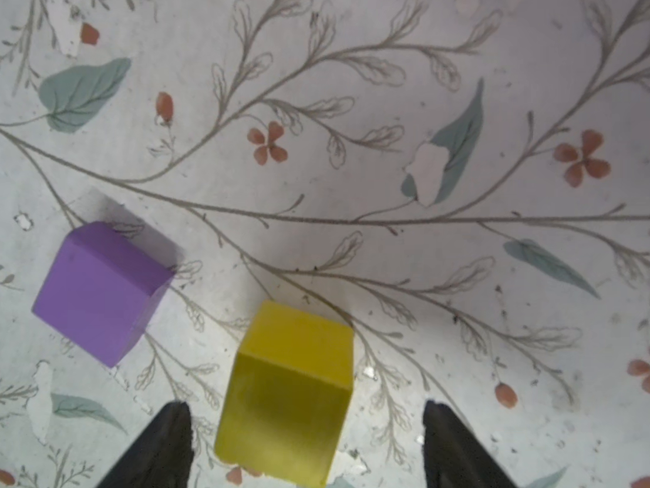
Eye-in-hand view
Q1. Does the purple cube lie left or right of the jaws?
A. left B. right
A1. A. left

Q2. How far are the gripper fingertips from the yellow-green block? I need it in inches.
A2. 0.3 inches

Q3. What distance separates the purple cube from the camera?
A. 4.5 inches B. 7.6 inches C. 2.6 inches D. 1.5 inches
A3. A. 4.5 inches

